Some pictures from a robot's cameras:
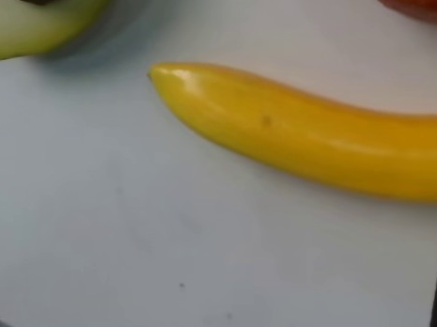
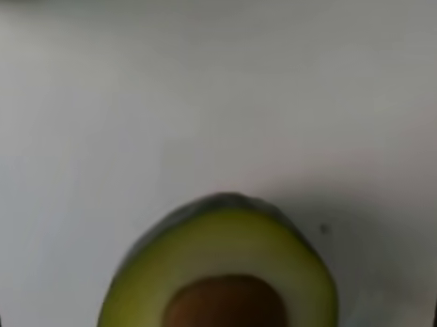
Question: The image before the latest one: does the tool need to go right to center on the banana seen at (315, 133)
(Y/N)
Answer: Y

